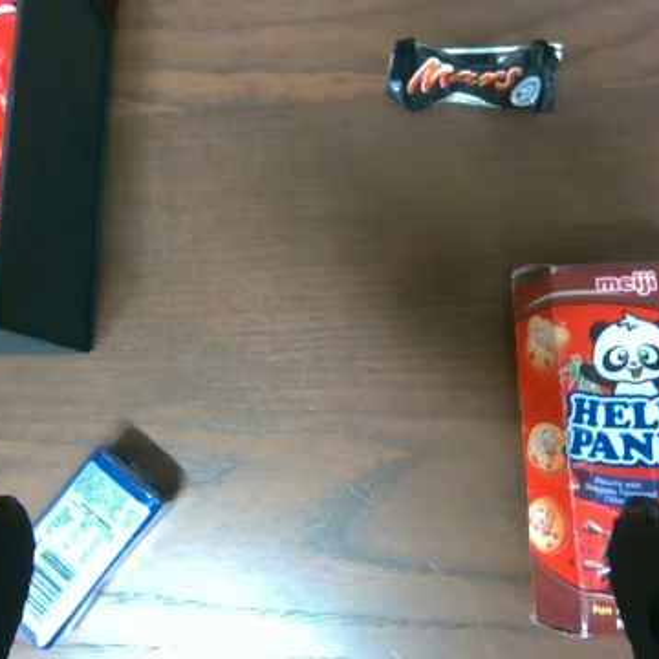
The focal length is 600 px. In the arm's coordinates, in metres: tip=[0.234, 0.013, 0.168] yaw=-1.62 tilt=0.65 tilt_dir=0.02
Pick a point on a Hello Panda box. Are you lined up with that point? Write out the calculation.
Hello Panda box: at (614, 394)
Where the gripper would land if lowered vertically: (342, 489)
Gap right in the picture ≈ 0.106 m
Gap up in the picture ≈ 0.038 m
Picture right, in the arm's axes = (cos(yaw), sin(yaw)) = (cos(-1.62), sin(-1.62)) = (-0.049, -0.999)
Picture up, in the arm's axes = (-sin(yaw), cos(yaw)) = (0.999, -0.049)
Move = gap right × picture right + gap up × picture up = 0.106 × (-0.049, -0.999) + 0.038 × (0.999, -0.049) = (0.033, -0.108) m
Goal = tip + move = (0.234, 0.013) + (0.033, -0.108) = (0.267, -0.095) m
Distance to move = √(0.033² + (-0.108)²) = 0.113 m
Lined up (within 0.02 m)? 0.113 ≥ 0.02, so no
